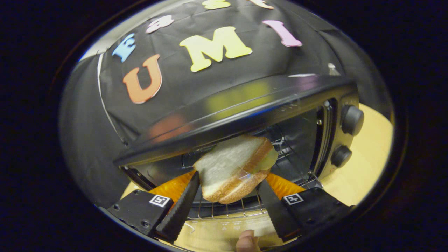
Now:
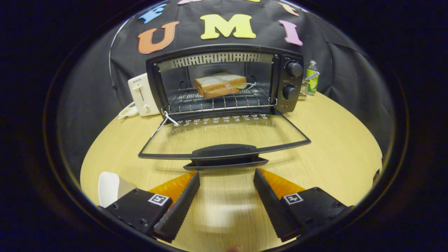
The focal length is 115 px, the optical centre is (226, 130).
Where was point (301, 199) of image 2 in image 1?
on the gripper
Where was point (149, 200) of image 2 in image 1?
on the gripper
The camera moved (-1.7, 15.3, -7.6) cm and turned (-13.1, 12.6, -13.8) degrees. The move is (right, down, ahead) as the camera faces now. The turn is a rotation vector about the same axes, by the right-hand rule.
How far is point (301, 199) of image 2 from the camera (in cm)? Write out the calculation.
Same point in image 1: it moves with the camera, so can't triangulate
Estimated depth ~ 5.7 cm
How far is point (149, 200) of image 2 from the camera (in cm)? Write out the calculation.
Same point in image 1: it moves with the camera, so can't triangulate
Estimated depth ~ 5.6 cm
